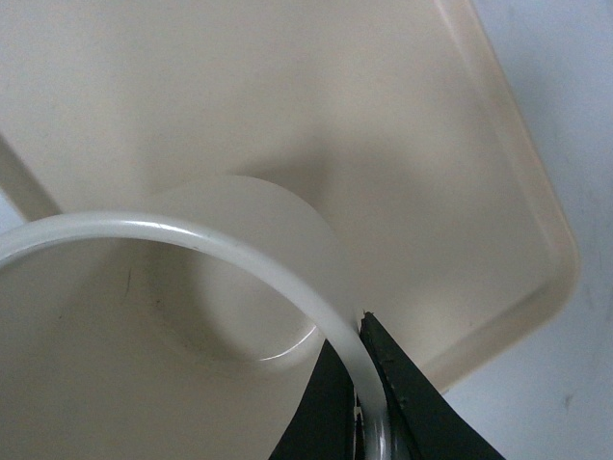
camera depth of pixel (328,176):
0.188 m
camera range to pixel (517,47):
0.193 m
lens-to-pixel (336,102) distance:
0.184 m
spatial distance pixel (328,176) to pixel (369,58):
0.060 m
pixel (369,58) depth value:
0.184 m
pixel (452,77)–pixel (336,102) distance:
0.060 m
